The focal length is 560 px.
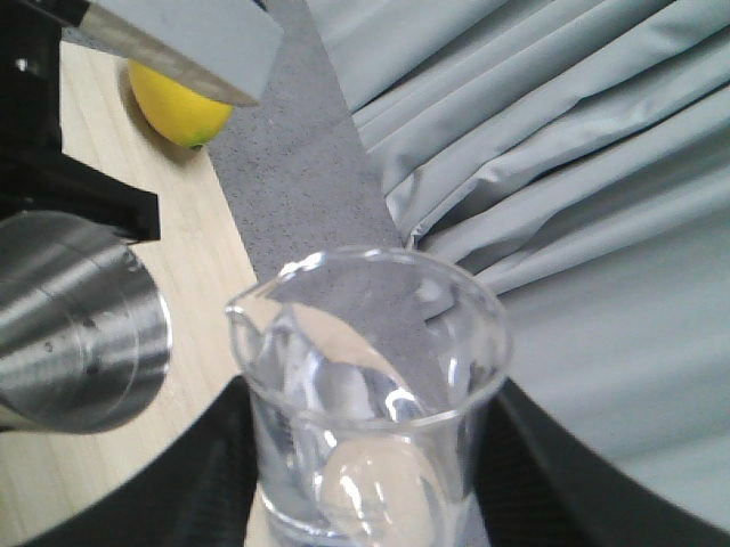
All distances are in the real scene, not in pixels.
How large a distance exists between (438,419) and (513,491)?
0.023 m

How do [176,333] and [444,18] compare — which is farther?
[444,18]

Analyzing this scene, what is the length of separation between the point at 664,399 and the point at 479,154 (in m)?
0.327

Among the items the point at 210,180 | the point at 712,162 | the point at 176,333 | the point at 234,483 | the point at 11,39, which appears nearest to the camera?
the point at 234,483

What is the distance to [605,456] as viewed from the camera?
0.628m

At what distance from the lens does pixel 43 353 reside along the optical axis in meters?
0.126

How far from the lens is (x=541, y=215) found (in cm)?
61.3

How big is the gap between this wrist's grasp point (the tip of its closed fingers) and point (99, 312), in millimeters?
68

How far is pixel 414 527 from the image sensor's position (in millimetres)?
118

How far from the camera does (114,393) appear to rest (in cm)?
12.9

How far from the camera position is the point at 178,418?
309mm

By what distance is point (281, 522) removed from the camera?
0.120 meters

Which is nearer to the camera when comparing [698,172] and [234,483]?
[234,483]

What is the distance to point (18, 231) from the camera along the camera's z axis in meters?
0.113

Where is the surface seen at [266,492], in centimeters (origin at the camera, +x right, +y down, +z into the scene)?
(-2.4, 5.4, 13.0)

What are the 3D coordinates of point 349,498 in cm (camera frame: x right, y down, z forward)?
(-0.4, 5.0, 11.7)

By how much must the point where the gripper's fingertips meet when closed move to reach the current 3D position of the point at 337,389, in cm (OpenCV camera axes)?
(-1.1, 1.0, 6.6)

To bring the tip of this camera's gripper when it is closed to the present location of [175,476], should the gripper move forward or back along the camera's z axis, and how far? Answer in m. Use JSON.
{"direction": "back", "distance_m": 0.040}

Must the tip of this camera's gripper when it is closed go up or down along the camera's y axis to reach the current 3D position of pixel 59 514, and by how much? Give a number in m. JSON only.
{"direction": "down", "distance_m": 0.076}

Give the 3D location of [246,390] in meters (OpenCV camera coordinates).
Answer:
(-0.023, 0.024, 0.104)

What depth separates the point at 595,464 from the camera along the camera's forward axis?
0.079m

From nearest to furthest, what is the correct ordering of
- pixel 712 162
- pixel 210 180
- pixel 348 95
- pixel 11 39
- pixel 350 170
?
pixel 11 39 → pixel 210 180 → pixel 712 162 → pixel 350 170 → pixel 348 95

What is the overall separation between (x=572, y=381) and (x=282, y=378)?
0.526 m

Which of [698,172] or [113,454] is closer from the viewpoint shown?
[113,454]

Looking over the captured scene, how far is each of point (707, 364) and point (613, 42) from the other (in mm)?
339

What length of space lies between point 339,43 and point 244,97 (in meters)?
0.643

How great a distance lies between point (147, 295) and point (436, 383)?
95 mm
